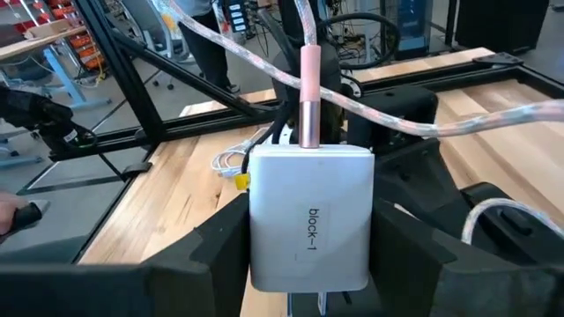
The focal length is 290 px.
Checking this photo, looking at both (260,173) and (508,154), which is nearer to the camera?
(260,173)

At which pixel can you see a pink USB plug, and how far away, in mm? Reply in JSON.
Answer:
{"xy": [310, 97], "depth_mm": 92}

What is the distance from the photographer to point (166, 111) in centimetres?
273.7

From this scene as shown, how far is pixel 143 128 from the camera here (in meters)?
0.612

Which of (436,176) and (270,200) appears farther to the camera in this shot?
(436,176)

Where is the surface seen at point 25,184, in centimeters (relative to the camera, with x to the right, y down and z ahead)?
(-194.8, 21.7, 216.6)

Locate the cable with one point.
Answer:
[460,129]

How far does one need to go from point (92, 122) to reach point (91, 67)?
49.44 inches

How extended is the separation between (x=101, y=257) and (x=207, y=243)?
0.405m

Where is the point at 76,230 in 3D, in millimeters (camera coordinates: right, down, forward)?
(-1145, 415, 1586)

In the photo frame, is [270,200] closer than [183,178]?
Yes

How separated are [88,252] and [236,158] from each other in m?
0.256

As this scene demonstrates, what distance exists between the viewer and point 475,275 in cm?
5.2

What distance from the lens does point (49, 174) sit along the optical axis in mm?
2235

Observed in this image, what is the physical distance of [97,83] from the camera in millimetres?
3943

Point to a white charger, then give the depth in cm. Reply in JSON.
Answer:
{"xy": [310, 219], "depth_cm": 8.7}

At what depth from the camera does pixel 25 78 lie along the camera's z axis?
3.445 meters

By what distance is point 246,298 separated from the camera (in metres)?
0.289

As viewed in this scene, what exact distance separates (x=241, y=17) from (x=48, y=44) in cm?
231.7

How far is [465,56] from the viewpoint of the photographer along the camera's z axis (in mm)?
638
